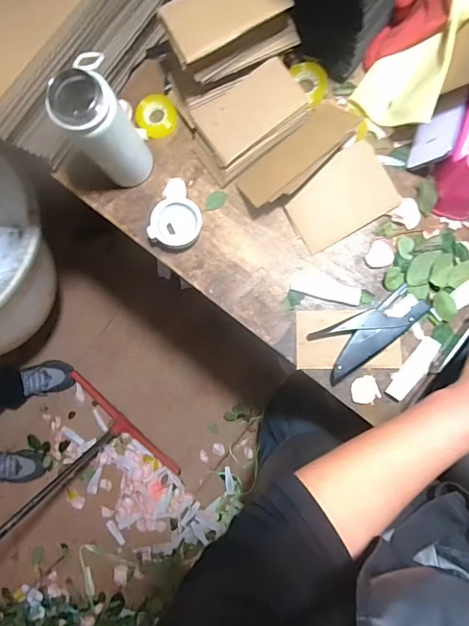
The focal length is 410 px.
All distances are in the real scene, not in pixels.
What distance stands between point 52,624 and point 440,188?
168.3 centimetres

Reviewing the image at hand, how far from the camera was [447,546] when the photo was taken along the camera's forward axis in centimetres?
38.6

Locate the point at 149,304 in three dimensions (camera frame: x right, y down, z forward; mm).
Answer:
(-287, -28, 1382)

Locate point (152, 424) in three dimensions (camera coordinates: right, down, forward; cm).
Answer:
(-27.8, 37.4, 138.2)

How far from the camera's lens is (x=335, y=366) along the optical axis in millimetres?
544

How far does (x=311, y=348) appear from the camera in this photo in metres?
0.56

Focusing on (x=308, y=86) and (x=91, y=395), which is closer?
(x=308, y=86)

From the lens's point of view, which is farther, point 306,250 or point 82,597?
point 82,597

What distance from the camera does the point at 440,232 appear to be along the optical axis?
552 millimetres

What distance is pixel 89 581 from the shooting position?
53.52 inches

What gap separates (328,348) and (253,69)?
385mm

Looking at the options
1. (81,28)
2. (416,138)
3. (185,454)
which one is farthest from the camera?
(185,454)

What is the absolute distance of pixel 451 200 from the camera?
0.52 m

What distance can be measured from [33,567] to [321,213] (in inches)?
59.56

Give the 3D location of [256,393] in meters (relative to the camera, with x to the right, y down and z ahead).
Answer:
(0.070, 0.263, 1.332)

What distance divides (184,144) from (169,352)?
90.1cm

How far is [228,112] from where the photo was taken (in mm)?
547

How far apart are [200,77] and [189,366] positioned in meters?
1.00

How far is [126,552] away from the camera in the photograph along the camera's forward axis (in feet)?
4.45

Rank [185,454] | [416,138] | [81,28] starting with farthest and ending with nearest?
[185,454]
[416,138]
[81,28]

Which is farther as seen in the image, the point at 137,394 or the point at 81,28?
the point at 137,394

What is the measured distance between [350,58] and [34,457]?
1.45 meters

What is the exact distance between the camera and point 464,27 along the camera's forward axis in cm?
50.6
